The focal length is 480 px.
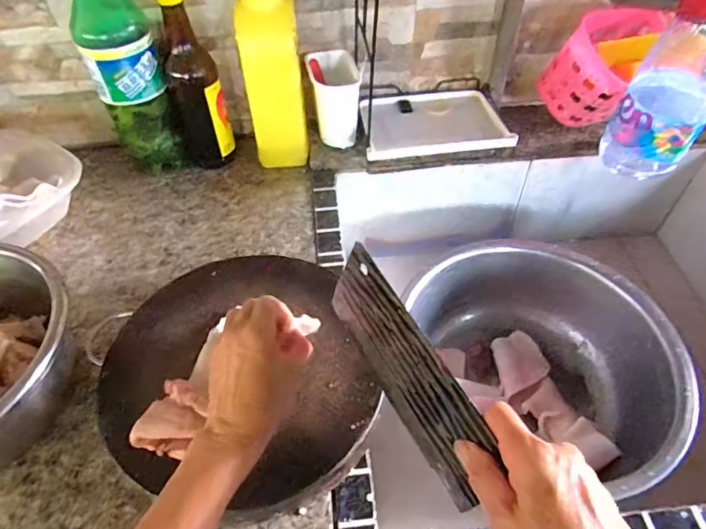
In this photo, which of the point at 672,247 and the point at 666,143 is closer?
the point at 666,143

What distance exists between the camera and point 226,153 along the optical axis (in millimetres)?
681

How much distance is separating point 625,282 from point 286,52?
20.20 inches

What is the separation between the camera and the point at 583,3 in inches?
24.44

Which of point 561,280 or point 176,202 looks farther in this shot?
point 561,280

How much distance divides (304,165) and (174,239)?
209 millimetres

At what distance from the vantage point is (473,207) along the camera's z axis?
755 millimetres

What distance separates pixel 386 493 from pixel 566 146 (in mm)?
526

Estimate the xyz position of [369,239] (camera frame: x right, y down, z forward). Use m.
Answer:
(0.027, -0.040, 0.779)

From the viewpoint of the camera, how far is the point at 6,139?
64.3 cm

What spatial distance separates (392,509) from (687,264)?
603mm

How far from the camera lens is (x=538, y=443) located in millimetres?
271

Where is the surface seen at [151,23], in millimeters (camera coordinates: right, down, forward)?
(-251, -300, 596)

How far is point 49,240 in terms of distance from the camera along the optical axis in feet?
1.974

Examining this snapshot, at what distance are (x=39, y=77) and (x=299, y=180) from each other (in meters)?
0.364

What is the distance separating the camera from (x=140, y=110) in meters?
0.607

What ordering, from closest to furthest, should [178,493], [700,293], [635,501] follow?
[178,493] < [635,501] < [700,293]

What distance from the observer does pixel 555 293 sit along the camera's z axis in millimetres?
715

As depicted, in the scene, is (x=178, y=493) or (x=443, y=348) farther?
(x=443, y=348)

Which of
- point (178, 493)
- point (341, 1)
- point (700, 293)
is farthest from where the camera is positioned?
point (700, 293)

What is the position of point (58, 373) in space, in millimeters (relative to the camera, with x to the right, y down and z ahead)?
(-282, 105, 459)

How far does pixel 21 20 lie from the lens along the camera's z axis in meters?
0.568

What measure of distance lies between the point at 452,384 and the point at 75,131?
0.657 meters
